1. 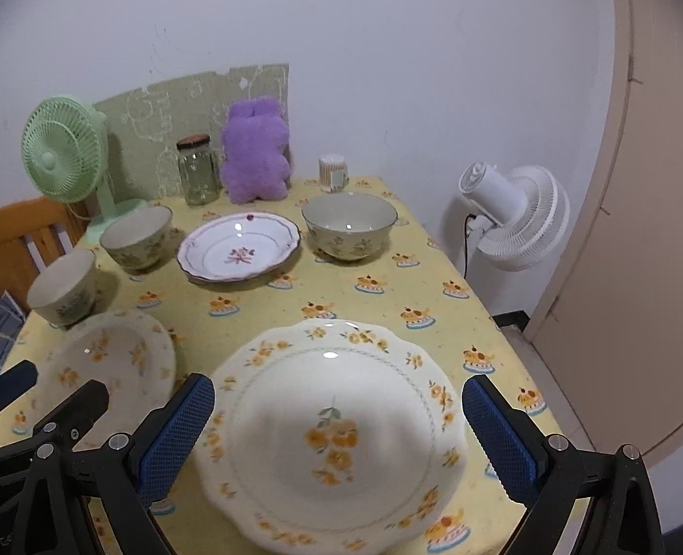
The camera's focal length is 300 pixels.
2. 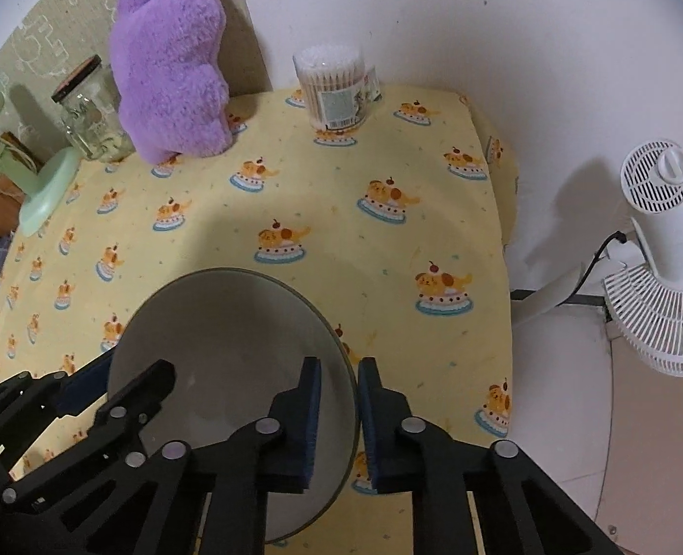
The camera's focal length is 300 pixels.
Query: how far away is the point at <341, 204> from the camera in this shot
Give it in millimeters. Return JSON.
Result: {"answer_mm": 219}
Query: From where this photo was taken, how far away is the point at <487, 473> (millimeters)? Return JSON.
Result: {"answer_mm": 61}
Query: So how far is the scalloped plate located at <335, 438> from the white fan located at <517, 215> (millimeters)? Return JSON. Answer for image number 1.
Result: {"answer_mm": 635}
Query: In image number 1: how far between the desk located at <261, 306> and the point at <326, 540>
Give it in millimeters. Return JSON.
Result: {"answer_mm": 264}
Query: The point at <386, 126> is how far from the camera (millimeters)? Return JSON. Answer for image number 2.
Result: {"answer_mm": 248}
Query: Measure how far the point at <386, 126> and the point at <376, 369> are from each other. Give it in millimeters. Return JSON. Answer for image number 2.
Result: {"answer_mm": 222}
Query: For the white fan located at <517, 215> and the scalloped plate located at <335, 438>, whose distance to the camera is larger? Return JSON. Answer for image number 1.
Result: {"answer": "white fan"}
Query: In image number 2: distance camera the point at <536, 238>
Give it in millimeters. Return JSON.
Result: {"answer_mm": 515}
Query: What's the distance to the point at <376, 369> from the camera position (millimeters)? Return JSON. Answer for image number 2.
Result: {"answer_mm": 109}
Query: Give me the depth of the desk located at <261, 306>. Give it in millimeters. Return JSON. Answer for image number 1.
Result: {"answer_mm": 351}
